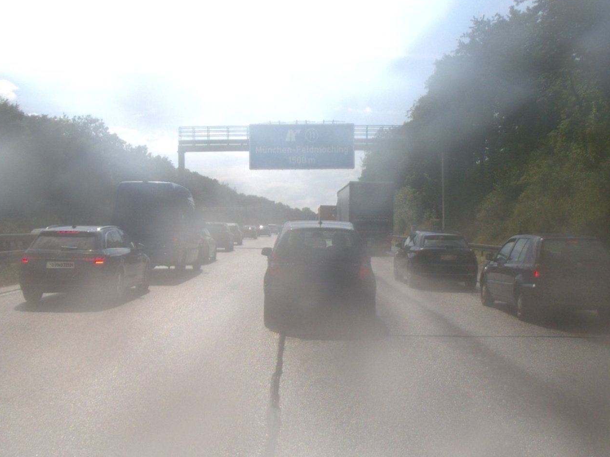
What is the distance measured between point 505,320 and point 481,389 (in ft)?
18.4

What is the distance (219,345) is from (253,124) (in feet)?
166

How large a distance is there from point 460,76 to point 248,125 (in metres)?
16.7

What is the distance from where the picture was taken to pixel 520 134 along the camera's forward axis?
6631cm

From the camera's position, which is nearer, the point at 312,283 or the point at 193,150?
the point at 312,283

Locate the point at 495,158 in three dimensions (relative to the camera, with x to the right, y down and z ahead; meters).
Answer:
(15.20, -5.30, 61.78)

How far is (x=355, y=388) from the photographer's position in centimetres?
748

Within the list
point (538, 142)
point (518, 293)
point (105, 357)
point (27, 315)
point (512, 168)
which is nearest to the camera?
point (105, 357)

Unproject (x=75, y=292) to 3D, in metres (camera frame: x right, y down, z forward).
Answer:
(-4.22, 1.13, 14.49)

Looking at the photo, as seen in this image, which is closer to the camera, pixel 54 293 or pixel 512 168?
pixel 54 293

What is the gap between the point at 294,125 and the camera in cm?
5966

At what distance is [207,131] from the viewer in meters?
59.7

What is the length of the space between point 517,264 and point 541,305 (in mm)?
725

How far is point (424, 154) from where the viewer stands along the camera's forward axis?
2723 inches

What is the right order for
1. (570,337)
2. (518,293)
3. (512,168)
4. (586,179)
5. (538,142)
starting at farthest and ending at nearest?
(538,142)
(512,168)
(586,179)
(518,293)
(570,337)

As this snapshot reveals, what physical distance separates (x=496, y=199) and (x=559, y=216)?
1585 centimetres

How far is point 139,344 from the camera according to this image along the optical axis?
10.1 metres

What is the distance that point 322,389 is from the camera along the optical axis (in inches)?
293

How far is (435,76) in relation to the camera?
2369 inches

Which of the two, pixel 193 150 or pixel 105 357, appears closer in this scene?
pixel 105 357

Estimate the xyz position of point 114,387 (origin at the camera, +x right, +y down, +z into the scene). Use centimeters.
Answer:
(-181, 145, 753)

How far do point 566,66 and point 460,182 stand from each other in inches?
1272

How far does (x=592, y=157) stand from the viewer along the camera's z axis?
40.8 m
